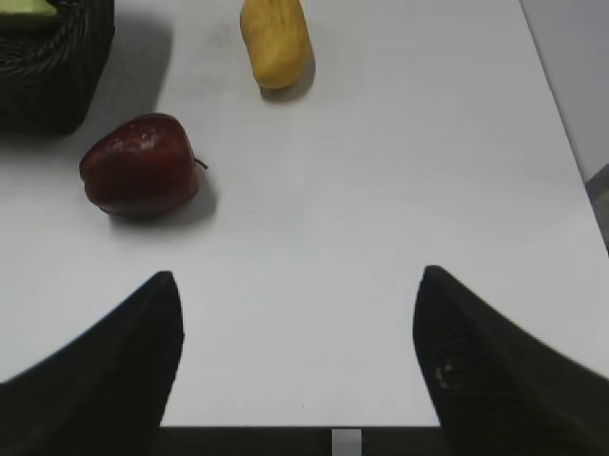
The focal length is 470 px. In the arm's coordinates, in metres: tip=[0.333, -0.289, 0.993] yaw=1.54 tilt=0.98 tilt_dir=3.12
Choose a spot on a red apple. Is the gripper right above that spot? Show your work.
Red apple: pixel (141, 164)
Spot straight below the gripper: (303, 420)
Error right in the image ≈ -0.104 m
Error up in the image ≈ 0.148 m
Image right, in the arm's axes = (cos(yaw), sin(yaw)) = (cos(1.54), sin(1.54)) = (0.031, 1.000)
Image up, in the arm's axes = (-sin(yaw), cos(yaw)) = (-1.000, 0.031)
Move = error right × image right + error up × image up = -0.104 × (0.031, 1.000) + 0.148 × (-1.000, 0.031) = (-0.151, -0.099) m
Target = tip + move = (0.333, -0.289) + (-0.151, -0.099) = (0.182, -0.388) m
Distance to move = √((-0.151)² + (-0.099)²) = 0.181 m
Lined up (within 0.02 m)? 0.181 ≥ 0.02, so no
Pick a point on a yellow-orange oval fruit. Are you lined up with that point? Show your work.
Yellow-orange oval fruit: pixel (275, 41)
Spot straight below the gripper: (303, 420)
Error right in the image ≈ -0.019 m
Error up in the image ≈ 0.284 m
Image right, in the arm's axes = (cos(yaw), sin(yaw)) = (cos(1.54), sin(1.54)) = (0.031, 1.000)
Image up, in the arm's axes = (-sin(yaw), cos(yaw)) = (-1.000, 0.031)
Move = error right × image right + error up × image up = -0.019 × (0.031, 1.000) + 0.284 × (-1.000, 0.031) = (-0.285, -0.010) m
Target = tip + move = (0.333, -0.289) + (-0.285, -0.010) = (0.048, -0.299) m
Distance to move = √((-0.285)² + (-0.010)²) = 0.285 m
Lined up (within 0.02 m)? 0.285 ≥ 0.02, so no
